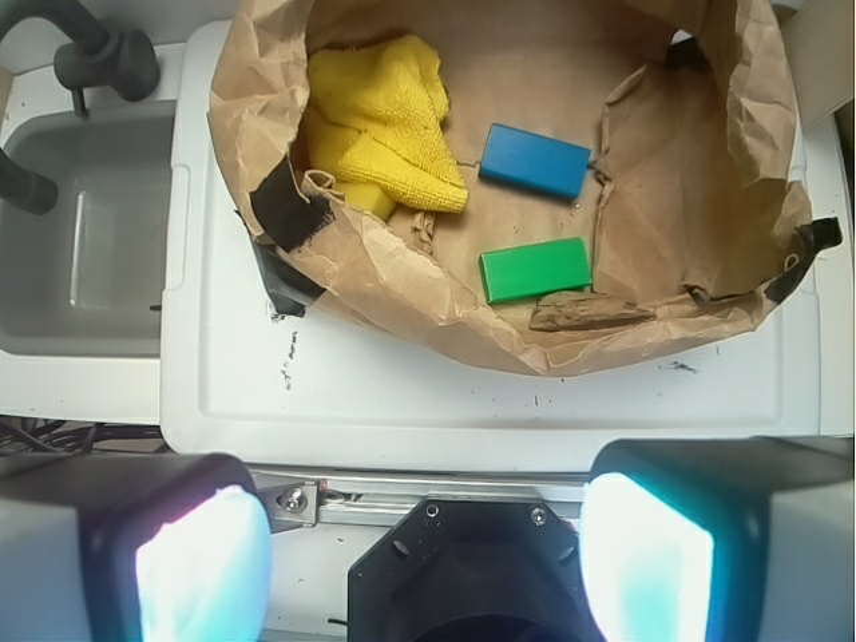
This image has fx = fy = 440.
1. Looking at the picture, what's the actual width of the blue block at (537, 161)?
0.032 m.
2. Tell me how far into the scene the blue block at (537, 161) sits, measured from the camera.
0.255 m.
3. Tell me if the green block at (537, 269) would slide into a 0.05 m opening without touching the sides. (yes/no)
Yes.
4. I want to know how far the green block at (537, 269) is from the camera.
0.254 m.
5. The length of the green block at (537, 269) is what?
0.062 m.
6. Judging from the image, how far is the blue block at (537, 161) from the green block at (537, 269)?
0.064 m.
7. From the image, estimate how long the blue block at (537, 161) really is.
0.060 m.
